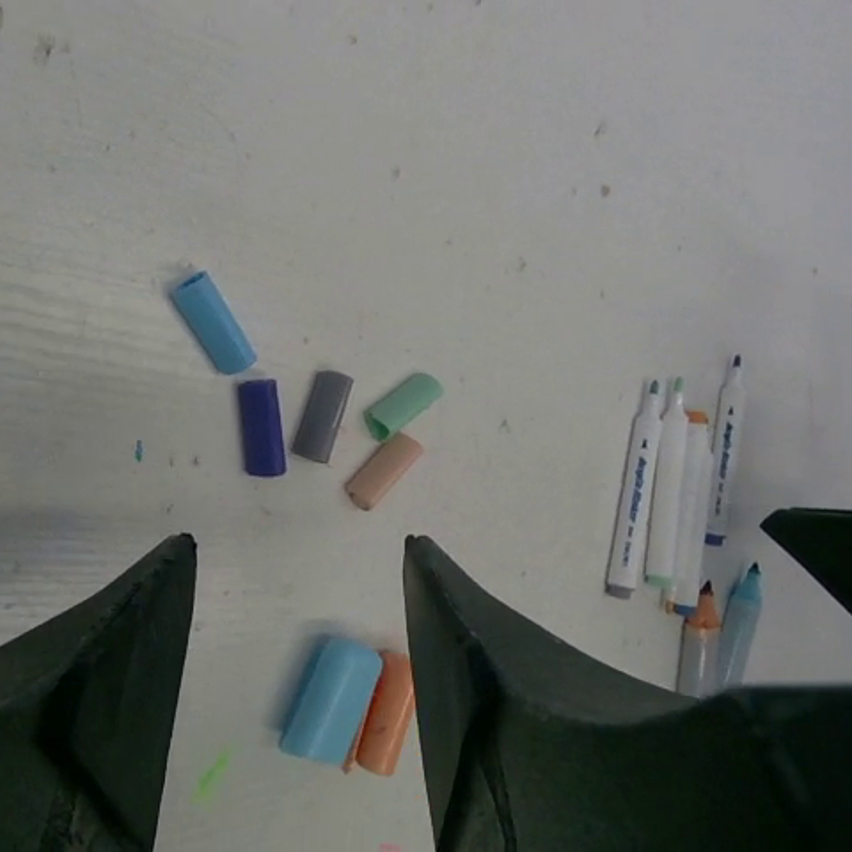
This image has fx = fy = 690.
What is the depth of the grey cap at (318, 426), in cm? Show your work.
True size ≈ 3.0 cm
Edges: (308, 459), (337, 373)
Size in pixels = sqrt((337 - 308)^2 + (459 - 373)^2) = 91 px
Depth = focal length * true size / size in pixels = 690 * 3.0 / 91 = 22.7 cm
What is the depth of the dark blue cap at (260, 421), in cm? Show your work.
True size ≈ 3.1 cm
Edges: (256, 379), (267, 477)
Size in pixels = sqrt((267 - 256)^2 + (477 - 379)^2) = 99 px
Depth = focal length * true size / size in pixels = 690 * 3.1 / 99 = 21.6 cm
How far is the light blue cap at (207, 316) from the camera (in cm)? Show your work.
True size ≈ 3.1 cm
Edges: (186, 281), (241, 370)
Size in pixels = sqrt((241 - 186)^2 + (370 - 281)^2) = 105 px
Depth = focal length * true size / size in pixels = 690 * 3.1 / 105 = 20.4 cm
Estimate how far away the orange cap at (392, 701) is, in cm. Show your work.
True size ≈ 4.1 cm
Edges: (374, 771), (404, 656)
Size in pixels = sqrt((404 - 374)^2 + (771 - 656)^2) = 119 px
Depth = focal length * true size / size in pixels = 690 * 4.1 / 119 = 23.8 cm
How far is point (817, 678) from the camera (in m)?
0.54
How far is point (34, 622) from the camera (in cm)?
19.0
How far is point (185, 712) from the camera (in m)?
0.22
